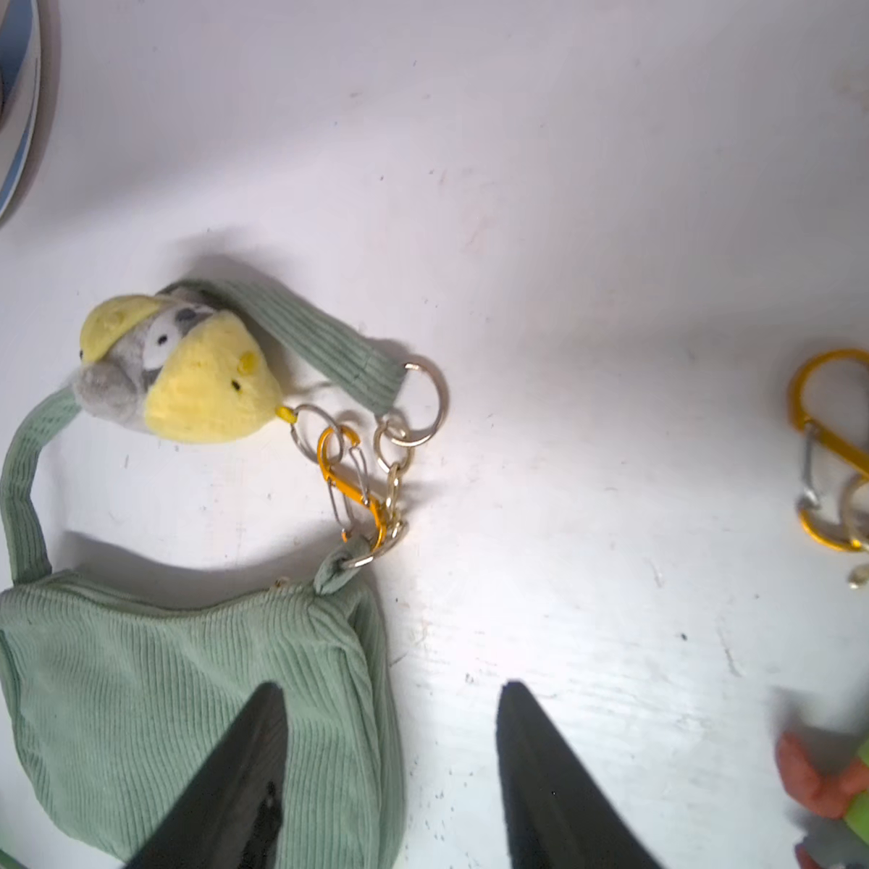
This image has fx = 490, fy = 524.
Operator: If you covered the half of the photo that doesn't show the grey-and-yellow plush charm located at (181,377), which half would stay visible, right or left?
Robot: left
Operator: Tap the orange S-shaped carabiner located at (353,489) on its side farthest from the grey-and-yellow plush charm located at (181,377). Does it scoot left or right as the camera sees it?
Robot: left
